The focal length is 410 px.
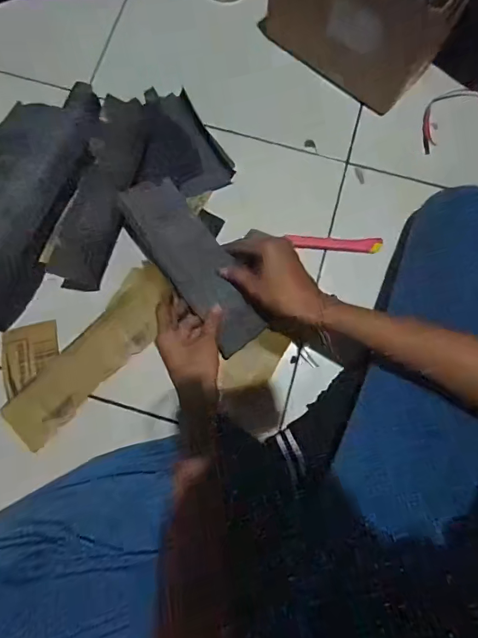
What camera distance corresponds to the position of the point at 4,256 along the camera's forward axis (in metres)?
0.500

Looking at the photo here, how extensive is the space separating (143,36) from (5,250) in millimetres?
488

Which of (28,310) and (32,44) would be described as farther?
(32,44)

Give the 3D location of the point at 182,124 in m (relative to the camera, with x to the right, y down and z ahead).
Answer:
(-0.084, -0.286, 0.565)

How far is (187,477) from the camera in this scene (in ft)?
1.314

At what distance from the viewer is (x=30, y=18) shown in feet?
2.105

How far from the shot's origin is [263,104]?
770mm

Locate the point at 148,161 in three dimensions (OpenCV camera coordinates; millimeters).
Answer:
(-123, -215, 533)

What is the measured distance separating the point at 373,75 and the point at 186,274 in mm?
365

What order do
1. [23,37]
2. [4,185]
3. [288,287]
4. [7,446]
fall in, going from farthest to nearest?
[23,37]
[7,446]
[4,185]
[288,287]

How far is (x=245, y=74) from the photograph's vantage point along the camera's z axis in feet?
2.472

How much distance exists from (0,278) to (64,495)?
26.5cm

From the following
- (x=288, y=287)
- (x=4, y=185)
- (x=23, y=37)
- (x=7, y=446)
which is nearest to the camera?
(x=288, y=287)

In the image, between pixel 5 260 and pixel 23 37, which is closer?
pixel 5 260

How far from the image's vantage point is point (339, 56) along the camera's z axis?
20.26 inches

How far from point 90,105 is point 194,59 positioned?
35.9cm

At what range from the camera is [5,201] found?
0.478m

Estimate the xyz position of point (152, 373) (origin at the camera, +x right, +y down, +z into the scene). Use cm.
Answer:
(-10.9, 6.5, 53.2)

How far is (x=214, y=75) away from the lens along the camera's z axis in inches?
29.55

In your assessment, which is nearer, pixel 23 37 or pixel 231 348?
pixel 231 348

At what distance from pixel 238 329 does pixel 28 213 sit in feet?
0.960

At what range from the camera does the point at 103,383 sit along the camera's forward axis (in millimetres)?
528

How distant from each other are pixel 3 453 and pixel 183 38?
0.732 m
